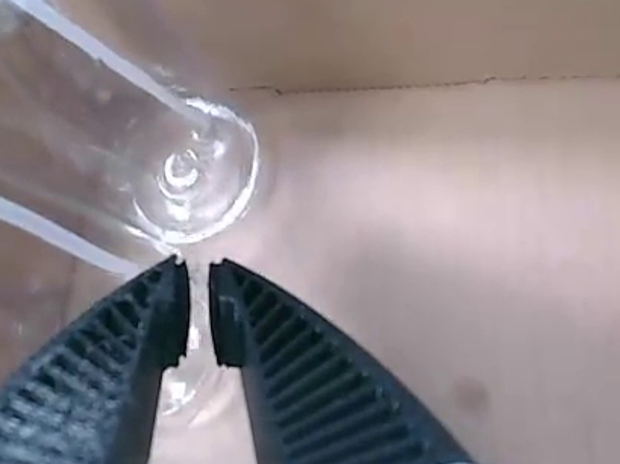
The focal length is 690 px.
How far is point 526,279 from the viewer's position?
0.491ft

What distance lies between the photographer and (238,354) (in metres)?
0.119

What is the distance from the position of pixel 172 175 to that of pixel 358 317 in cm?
6.1

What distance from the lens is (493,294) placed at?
0.495 feet

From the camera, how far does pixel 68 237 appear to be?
0.594 feet

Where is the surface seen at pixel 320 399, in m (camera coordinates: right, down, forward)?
(0.001, 0.023, 0.099)

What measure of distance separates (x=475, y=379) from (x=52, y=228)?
0.363 feet

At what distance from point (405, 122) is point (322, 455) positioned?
97 mm

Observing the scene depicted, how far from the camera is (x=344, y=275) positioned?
0.528ft

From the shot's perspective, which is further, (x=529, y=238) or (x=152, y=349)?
(x=529, y=238)

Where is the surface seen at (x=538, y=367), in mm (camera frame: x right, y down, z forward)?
(45, 27, 145)

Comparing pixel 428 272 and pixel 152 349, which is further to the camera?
pixel 428 272

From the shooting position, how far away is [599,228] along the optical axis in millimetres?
148

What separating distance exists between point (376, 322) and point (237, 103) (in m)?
0.069

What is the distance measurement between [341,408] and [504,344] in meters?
0.061

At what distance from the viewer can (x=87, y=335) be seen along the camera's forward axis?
0.348ft

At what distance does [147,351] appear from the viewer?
109mm

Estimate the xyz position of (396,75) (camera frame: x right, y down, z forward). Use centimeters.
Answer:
(2.0, -3.7, 16.5)

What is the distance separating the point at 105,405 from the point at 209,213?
83 mm

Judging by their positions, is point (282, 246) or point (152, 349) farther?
point (282, 246)

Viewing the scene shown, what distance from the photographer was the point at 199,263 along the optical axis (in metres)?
0.172
